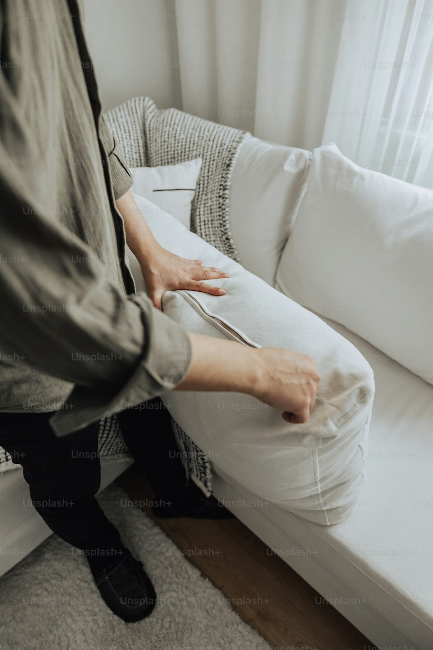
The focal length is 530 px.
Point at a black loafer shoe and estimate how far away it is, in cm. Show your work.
Position in the image: (127, 589)
Endpoints: (111, 563), (143, 618)
Span in pixels = sqrt((143 - 111)^2 + (618 - 563)^2) = 64 px
Physical span ≈ 14.9 cm
Distance from the camera = focal length * physical span / span in pixels = 530 * 14.9 / 64 = 123.4 cm
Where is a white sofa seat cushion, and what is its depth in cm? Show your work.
Position in the image: (254, 425)
Endpoints: (143, 199), (345, 516)
Span in pixels = sqrt((345 - 143)^2 + (516 - 199)^2) = 376 px
Physical span ≈ 65.6 cm
Distance from the camera = focal length * physical span / span in pixels = 530 * 65.6 / 376 = 92.5 cm
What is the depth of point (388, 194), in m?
1.18
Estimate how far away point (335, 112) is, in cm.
144.0
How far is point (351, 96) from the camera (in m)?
1.40
